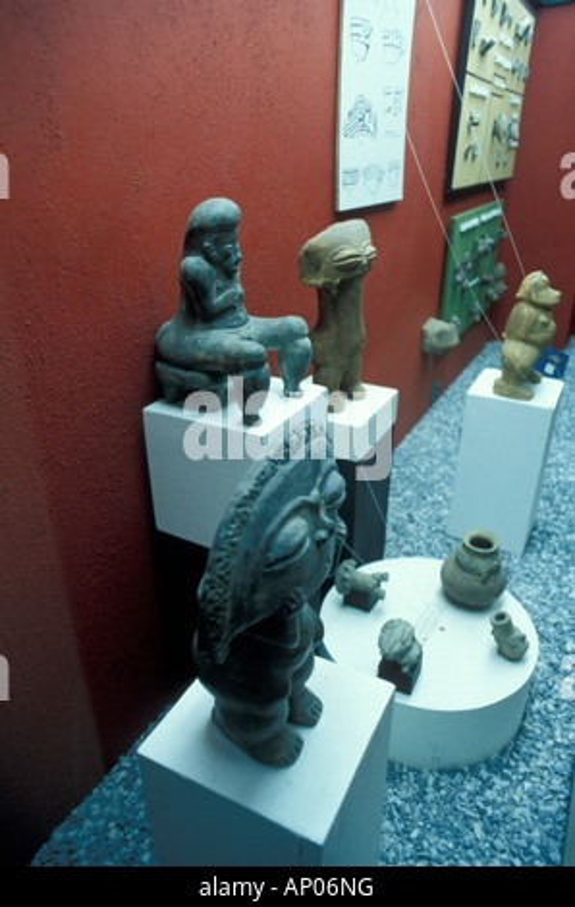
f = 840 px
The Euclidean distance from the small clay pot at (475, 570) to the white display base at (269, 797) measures 0.85 m.
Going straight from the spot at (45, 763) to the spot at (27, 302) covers 0.85 m.
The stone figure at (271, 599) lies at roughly 1.05 m from the camera.
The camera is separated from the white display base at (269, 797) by 1.18 m.
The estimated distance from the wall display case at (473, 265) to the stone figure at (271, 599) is 2.99 m.
